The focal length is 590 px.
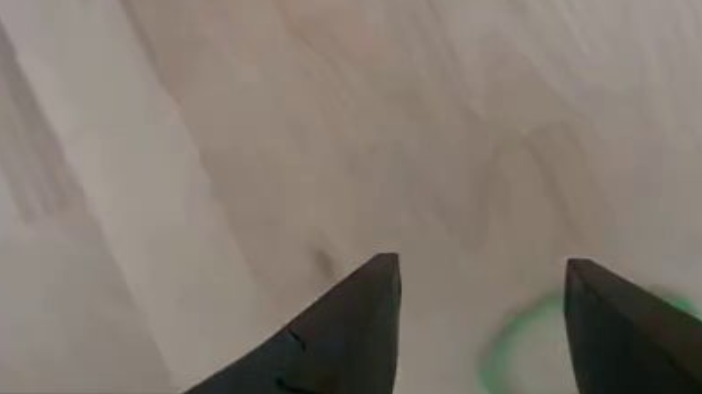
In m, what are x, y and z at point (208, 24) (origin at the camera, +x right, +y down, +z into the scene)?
(-0.047, -0.058, 0.203)

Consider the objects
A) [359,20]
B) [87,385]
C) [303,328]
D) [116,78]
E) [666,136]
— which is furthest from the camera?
[87,385]

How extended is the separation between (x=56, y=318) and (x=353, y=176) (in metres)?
0.126

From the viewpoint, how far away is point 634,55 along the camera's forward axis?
0.168m

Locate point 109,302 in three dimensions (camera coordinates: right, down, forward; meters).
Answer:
(-0.086, 0.038, 0.228)

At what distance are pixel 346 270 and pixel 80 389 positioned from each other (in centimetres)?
11.5

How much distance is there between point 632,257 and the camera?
177mm

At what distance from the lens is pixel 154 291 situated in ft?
0.729

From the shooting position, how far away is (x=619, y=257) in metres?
0.178

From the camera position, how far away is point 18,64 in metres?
0.223

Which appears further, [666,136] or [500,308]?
[500,308]

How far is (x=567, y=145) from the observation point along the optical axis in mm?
177

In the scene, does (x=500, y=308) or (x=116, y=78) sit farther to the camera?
(x=116, y=78)

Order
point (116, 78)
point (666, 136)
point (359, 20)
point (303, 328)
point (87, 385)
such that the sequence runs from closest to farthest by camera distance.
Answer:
point (303, 328) → point (666, 136) → point (359, 20) → point (116, 78) → point (87, 385)

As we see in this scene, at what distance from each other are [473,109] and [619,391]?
11.9 cm

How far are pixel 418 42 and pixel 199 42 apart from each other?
0.074 meters

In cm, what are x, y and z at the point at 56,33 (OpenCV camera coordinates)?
(-10.1, -5.7, 21.8)

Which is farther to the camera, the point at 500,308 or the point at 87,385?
the point at 87,385

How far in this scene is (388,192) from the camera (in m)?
0.195

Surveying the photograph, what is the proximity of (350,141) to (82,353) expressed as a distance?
0.427 feet

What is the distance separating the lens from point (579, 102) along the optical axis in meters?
0.174

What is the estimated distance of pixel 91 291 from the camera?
0.229 meters

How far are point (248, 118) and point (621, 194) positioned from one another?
0.409 ft
